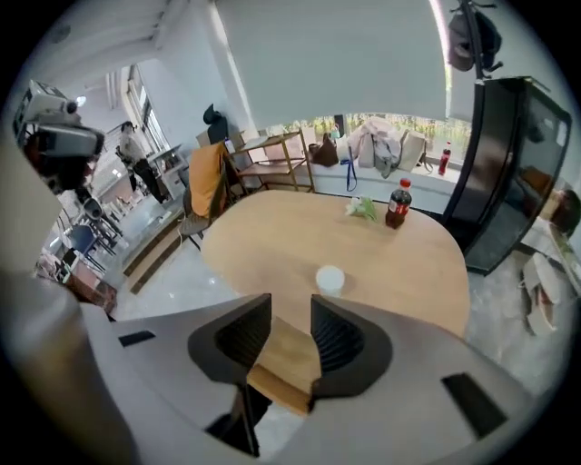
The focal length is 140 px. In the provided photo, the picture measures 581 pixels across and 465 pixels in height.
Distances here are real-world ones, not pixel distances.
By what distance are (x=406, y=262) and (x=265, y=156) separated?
58.27 inches

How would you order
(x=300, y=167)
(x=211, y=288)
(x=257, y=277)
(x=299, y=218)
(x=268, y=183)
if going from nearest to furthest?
(x=257, y=277) < (x=299, y=218) < (x=211, y=288) < (x=300, y=167) < (x=268, y=183)

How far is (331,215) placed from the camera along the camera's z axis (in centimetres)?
49.3

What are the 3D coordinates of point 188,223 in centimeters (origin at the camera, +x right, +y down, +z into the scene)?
(-74.2, -4.1, 85.6)

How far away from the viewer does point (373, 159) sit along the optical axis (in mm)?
806

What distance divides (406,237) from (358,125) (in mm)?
1034

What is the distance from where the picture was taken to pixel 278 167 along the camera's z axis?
105.0 centimetres

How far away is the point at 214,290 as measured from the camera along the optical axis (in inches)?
34.87

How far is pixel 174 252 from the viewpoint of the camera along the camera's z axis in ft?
4.334

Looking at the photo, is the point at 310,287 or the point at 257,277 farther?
the point at 257,277

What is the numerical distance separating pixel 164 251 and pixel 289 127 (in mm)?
1978

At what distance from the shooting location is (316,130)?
1.124m

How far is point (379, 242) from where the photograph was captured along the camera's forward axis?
36.3cm

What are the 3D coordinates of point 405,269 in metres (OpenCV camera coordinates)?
(0.296, 0.103, 0.286)

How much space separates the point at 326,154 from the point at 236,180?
0.986m

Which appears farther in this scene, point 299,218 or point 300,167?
point 300,167

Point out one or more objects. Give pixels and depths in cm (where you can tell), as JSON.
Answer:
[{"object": "red cap", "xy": [405, 183], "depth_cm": 28.3}, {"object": "green-and-white packet", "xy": [365, 208], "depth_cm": 43.2}, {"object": "wooden drawer", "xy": [282, 358]}]

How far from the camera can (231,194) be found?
0.931m
